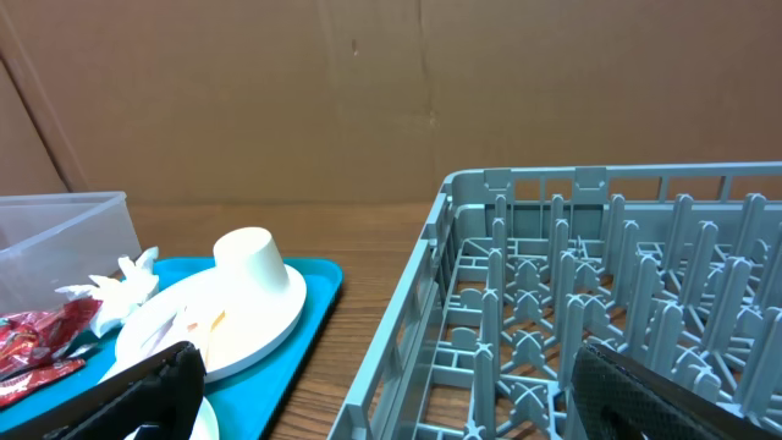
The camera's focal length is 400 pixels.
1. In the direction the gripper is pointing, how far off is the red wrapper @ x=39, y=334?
about 0.222 metres
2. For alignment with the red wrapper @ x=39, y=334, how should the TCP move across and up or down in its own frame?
0.335 metres left, 0.186 metres down
